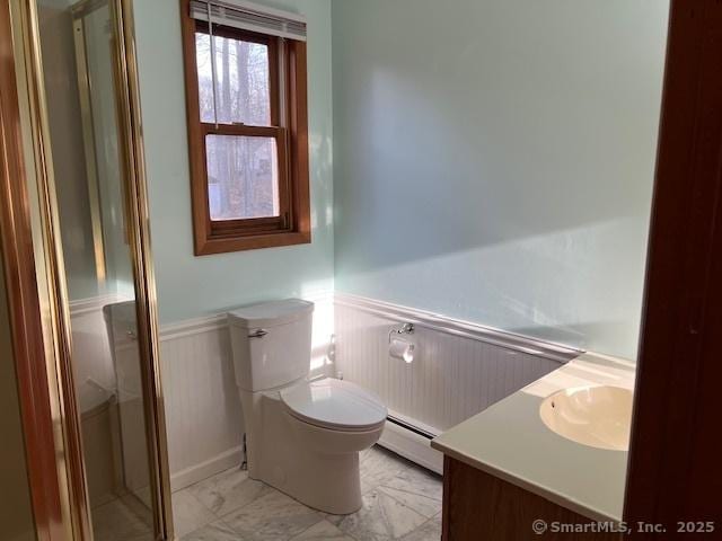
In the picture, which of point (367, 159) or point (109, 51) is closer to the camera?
point (109, 51)

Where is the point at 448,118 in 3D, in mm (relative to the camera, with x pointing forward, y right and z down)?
(2318, 382, -664)

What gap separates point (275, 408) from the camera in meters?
2.47

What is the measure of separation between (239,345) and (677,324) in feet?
7.10

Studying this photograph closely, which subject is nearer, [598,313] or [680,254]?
[680,254]

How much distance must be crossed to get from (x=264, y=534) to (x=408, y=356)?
3.22ft

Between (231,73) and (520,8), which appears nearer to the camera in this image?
(520,8)

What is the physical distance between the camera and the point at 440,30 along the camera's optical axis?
229 cm

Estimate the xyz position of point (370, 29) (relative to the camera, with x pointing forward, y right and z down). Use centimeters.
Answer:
(257, 5, -117)

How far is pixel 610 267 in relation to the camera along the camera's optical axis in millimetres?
1904

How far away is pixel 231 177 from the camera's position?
102 inches

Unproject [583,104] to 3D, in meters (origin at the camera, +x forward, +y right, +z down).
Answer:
(1.90, 0.80, -0.60)

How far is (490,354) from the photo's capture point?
229cm

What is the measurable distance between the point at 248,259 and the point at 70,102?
59.1 inches

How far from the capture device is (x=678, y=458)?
51 centimetres

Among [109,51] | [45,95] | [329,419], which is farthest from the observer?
[329,419]

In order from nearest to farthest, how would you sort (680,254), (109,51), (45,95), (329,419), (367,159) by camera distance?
(680,254) < (45,95) < (109,51) < (329,419) < (367,159)

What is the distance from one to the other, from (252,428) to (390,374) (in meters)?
0.74

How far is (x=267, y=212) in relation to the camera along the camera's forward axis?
9.06ft

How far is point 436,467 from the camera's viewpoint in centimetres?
255

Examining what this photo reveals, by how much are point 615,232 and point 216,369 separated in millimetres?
1848

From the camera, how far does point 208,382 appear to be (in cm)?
254

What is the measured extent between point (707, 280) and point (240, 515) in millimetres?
2281
